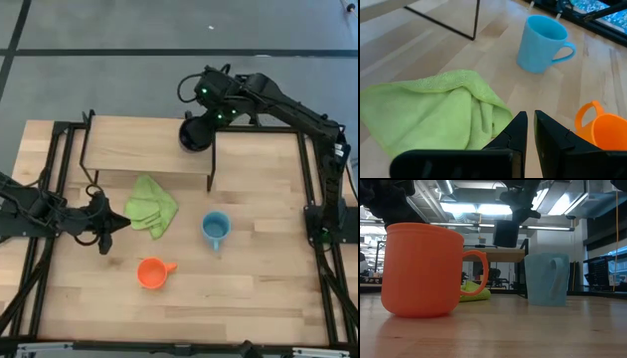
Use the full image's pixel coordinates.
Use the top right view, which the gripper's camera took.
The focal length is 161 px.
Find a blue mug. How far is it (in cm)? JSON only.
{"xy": [543, 42], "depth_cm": 29.5}
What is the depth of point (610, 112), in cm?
35.6
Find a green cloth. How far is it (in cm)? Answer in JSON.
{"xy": [437, 109], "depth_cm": 22.8}
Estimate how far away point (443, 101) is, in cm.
23.5
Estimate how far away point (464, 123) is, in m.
0.221
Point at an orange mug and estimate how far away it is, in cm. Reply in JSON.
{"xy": [609, 134], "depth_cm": 23.2}
